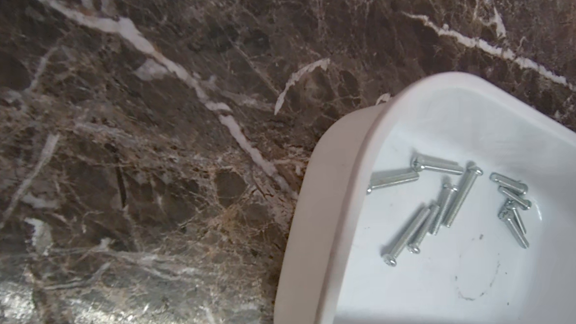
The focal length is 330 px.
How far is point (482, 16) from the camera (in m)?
0.217
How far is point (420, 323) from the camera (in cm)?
22.7
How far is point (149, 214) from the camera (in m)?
0.150
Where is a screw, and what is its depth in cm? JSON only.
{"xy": [410, 229], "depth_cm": 21.0}
